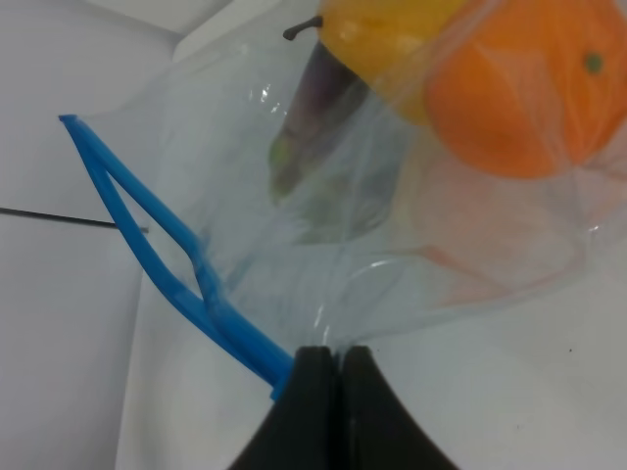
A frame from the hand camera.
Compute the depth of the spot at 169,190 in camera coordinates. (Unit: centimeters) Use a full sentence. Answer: The range from the camera to the spot at 169,190 is 66.6 cm.
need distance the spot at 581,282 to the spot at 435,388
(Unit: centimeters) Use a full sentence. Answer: The vector from the spot at 581,282 to the spot at 435,388 has a length of 9.8 cm.
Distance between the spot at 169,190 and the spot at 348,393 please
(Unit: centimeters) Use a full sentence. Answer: As the crow flies, the spot at 169,190 to the spot at 348,393 is 59.9 cm.
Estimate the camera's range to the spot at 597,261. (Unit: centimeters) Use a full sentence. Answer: Along the camera's viewing axis, the spot at 597,261 is 24.3 cm out.
